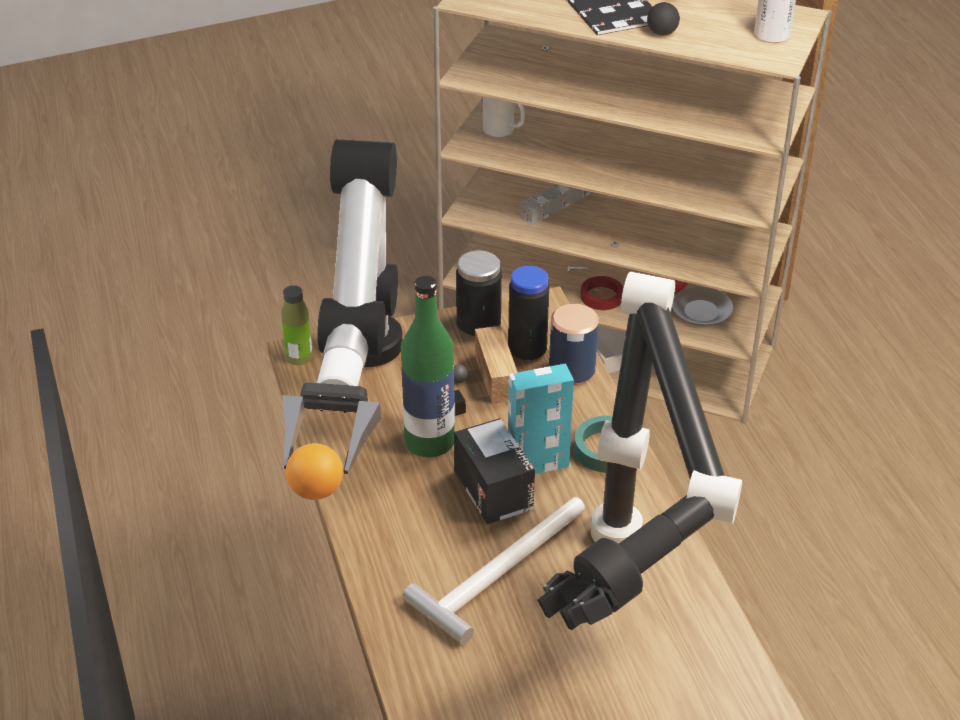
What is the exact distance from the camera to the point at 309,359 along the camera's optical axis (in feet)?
8.110

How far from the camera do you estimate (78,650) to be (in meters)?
1.904

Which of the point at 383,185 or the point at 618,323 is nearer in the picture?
the point at 383,185

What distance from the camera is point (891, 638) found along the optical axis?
3.146 meters

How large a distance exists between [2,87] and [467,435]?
3.092m

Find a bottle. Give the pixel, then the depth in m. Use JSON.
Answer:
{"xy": [296, 327], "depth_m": 2.416}

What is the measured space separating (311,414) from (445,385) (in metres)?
0.263

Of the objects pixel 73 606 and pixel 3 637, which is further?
pixel 3 637

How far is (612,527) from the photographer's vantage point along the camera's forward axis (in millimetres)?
2153

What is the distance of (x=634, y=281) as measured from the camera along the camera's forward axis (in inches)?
78.44

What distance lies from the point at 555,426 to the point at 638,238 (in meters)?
1.403

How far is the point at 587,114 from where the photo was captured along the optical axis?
3.272m

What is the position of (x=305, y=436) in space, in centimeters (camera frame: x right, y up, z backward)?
(-26.5, -11.6, -234.2)

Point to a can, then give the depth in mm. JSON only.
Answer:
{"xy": [574, 340], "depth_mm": 2370}

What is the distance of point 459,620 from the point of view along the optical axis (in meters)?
2.039

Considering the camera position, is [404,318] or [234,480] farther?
[234,480]

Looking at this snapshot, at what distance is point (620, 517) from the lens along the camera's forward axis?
213.8 cm

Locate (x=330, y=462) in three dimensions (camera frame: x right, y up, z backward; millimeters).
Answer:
(-199, -136, -2051)

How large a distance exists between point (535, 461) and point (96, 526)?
1.460 meters
